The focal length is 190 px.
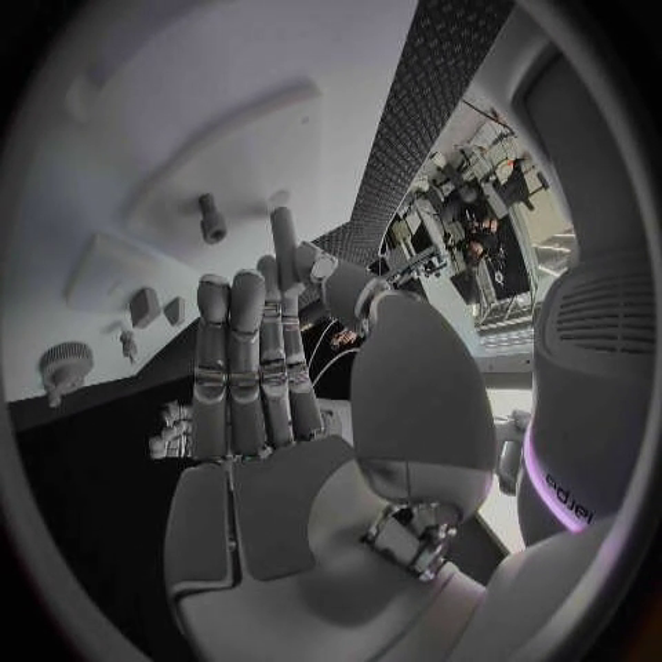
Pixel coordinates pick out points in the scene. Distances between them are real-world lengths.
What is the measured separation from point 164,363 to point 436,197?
2543 mm

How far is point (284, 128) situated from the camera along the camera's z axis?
72 mm

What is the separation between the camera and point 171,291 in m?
0.123

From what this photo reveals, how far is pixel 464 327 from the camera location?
2.593 meters

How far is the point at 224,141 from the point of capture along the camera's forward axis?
60 mm

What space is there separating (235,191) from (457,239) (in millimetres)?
2799

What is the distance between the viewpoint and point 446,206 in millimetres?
1693

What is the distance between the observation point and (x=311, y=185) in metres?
0.127

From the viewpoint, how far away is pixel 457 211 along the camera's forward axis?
5.449ft

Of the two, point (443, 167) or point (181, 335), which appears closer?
point (181, 335)

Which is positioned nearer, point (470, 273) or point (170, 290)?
point (170, 290)

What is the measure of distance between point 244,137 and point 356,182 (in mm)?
118

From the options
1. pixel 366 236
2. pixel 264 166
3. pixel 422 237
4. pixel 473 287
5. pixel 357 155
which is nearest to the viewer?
pixel 264 166

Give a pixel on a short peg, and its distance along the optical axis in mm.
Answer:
(211, 217), 76 mm

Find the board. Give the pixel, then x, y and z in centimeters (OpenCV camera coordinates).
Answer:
(254, 151), at (-3.7, -7.5, 7.5)

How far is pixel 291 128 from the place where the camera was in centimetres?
7.4

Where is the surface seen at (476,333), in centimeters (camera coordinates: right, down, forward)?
(258.7, 4.3, 256.5)

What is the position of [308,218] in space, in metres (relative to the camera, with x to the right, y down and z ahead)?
(-0.017, -0.087, 0.168)

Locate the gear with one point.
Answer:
(62, 367)

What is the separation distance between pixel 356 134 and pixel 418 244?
54.61 inches
